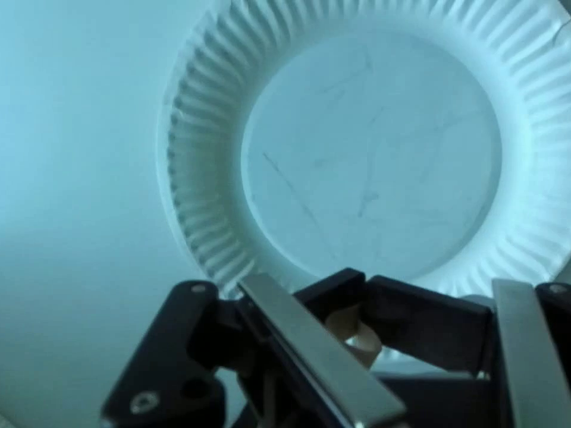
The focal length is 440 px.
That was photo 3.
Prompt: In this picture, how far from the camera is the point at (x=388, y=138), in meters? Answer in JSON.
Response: {"answer_m": 0.235}

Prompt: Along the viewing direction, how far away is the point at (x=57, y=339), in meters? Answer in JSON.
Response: {"answer_m": 0.306}

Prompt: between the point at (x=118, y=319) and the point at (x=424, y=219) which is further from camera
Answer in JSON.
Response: {"answer": "point at (x=118, y=319)"}

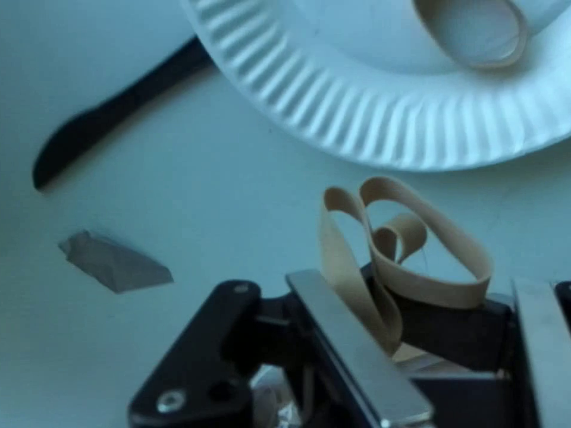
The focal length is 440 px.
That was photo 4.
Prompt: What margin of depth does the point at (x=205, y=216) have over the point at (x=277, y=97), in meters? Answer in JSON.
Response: {"answer_m": 0.063}

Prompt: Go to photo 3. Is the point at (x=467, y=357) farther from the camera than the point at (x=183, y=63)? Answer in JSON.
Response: {"answer": false}

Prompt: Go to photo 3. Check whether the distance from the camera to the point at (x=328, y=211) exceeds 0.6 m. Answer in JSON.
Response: {"answer": false}

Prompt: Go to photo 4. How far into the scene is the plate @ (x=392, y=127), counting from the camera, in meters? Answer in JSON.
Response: {"answer_m": 0.199}

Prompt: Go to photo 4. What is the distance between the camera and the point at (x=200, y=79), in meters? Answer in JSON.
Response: {"answer_m": 0.225}

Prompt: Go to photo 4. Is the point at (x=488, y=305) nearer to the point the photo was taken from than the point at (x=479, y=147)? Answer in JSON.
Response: {"answer": true}

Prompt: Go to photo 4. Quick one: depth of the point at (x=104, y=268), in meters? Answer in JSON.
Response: {"answer_m": 0.293}

